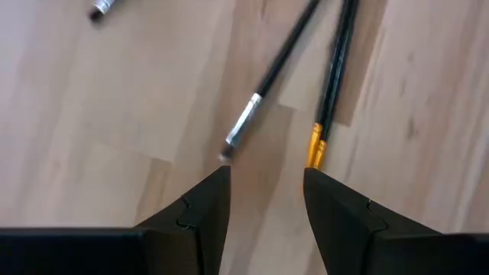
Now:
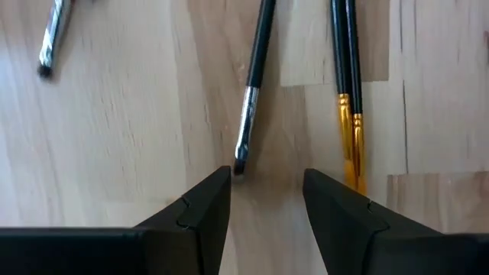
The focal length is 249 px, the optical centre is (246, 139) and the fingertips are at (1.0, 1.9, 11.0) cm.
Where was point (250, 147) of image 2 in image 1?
[241, 138]
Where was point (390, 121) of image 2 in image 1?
[342, 156]
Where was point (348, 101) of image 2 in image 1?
[320, 131]
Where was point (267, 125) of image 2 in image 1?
[257, 128]
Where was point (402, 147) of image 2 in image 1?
[344, 176]
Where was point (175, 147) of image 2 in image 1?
[180, 118]
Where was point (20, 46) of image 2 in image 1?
out of view
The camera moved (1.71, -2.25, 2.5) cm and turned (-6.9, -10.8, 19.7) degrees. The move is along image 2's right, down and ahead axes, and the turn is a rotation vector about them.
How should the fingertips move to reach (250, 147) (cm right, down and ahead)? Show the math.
Same point in image 1: (241, 138)
Lens distortion: small
Corrected for the turn = (241, 138) rotated by (6.9, 10.8, -19.7) degrees = (282, 102)
Disparity in y = 102 - 147 = -45 px
Pixels from centre = 102 - 139 = -37 px
Depth = (focal length * move down - pixels from centre * move ahead) / disparity = (249 * (-2.25) - (-37) * 2.5) / (-45) = (-560.25 - (-92.5)) / (-45) = -467.75 / (-45) = 10.4 cm
Right of the camera = (x - centre x) * depth / focal length = (250 - 246) * 10.4 / 249 = 0.2 cm
Down from the camera = (y - centre y) * depth / focal length = (147 - 139) * 10.4 / 249 = 0.3 cm
Offset = (right, down, depth) - fingertips = (0.2, 0.3, 10.4) - (1.0, 1.9, 11.0) = (-0.8, -1.6, -0.6) cm
Between the fingers? maybe
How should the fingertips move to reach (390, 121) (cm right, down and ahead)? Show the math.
Same point in image 1: (342, 156)
Lens distortion: small
Corrected for the turn = (342, 156) rotated by (6.9, 10.8, -19.7) degrees = (396, 81)
Disparity in y = 81 - 121 = -40 px
Pixels from centre = 81 - 139 = -58 px
Depth = (focal length * move down - pixels from centre * move ahead) / disparity = (249 * (-2.25) - (-58) * 2.5) / (-40) = (-560.25 - (-145)) / (-40) = -415.25 / (-40) = 10.4 cm
Right of the camera = (x - centre x) * depth / focal length = (390 - 246) * 10.4 / 249 = 6.0 cm
Down from the camera = (y - centre y) * depth / focal length = (121 - 139) * 10.4 / 249 = -0.8 cm
Offset = (right, down, depth) - fingertips = (6.0, -0.8, 10.4) - (1.0, 1.9, 11.0) = (5.0, -2.7, -0.6) cm
Between the fingers? no
